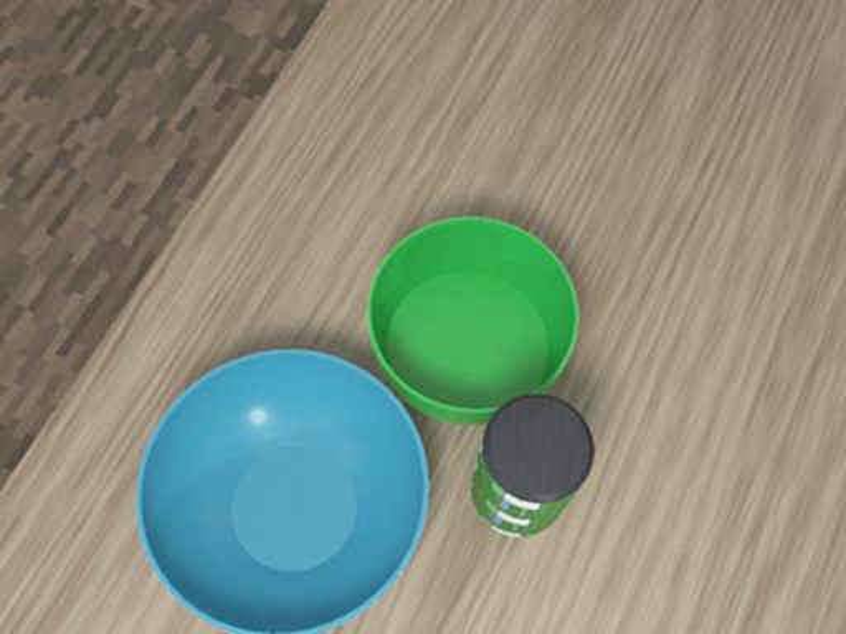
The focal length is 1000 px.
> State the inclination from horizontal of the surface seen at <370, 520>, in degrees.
36
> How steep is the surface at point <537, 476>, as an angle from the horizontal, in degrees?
0
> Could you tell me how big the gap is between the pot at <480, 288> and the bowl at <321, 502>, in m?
0.008
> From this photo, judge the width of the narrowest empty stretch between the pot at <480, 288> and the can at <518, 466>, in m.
0.007
